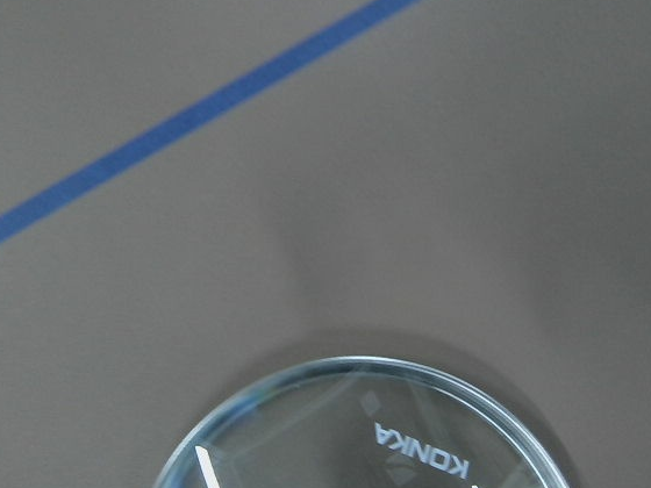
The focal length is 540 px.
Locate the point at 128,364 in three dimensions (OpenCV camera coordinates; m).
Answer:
(-0.080, 0.049, 0.222)

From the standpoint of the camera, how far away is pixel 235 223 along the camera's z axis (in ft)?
0.745

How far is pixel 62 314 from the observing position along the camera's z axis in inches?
8.85

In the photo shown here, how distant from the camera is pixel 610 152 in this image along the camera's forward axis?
22.7cm

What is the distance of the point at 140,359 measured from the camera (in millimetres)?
222

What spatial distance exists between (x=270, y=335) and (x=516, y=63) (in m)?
0.157

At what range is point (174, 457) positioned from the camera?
212 millimetres

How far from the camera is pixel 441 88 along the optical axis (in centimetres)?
23.1

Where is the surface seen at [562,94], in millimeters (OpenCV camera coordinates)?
(102, -64, 230)

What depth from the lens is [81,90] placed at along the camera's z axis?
0.767 feet

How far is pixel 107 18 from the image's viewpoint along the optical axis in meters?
0.237

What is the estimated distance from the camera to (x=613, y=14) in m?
0.233

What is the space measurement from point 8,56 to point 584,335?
0.890 ft

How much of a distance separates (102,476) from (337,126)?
173mm

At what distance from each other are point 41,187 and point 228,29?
0.104 meters

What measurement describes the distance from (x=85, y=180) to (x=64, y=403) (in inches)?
3.63

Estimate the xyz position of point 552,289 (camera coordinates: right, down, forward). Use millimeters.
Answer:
(94, 19, 221)

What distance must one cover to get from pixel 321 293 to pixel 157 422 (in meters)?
0.084
